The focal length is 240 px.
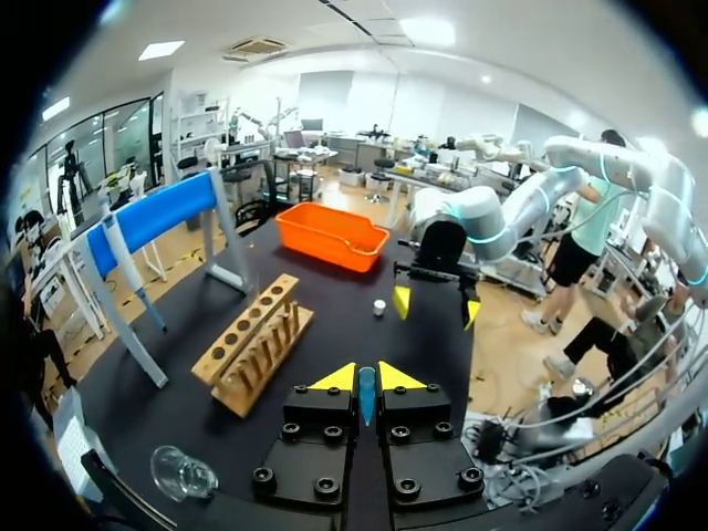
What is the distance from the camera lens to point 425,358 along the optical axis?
1.344 ft

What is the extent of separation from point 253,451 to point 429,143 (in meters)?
4.14

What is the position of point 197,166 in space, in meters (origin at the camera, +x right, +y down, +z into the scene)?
(-2.667, -1.755, 2.708)

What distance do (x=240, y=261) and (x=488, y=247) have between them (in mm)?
530

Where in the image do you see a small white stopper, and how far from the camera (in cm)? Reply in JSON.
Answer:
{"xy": [379, 309], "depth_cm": 47.4}

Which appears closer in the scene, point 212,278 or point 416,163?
point 212,278

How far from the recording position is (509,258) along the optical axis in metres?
1.82

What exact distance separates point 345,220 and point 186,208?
44.9 centimetres

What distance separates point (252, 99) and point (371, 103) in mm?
2736

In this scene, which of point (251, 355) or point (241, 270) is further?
point (241, 270)

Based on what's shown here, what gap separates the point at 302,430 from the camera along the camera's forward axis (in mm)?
68

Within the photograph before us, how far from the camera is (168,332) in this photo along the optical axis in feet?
1.14

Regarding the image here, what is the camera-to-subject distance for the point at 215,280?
49.3cm

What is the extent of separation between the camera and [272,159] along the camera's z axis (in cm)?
179.4

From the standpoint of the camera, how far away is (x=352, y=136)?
4619 mm

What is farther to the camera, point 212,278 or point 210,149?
point 210,149

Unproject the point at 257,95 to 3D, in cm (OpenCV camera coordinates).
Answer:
(-249.9, -418.3, 376.6)

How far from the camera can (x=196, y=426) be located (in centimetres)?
23.2
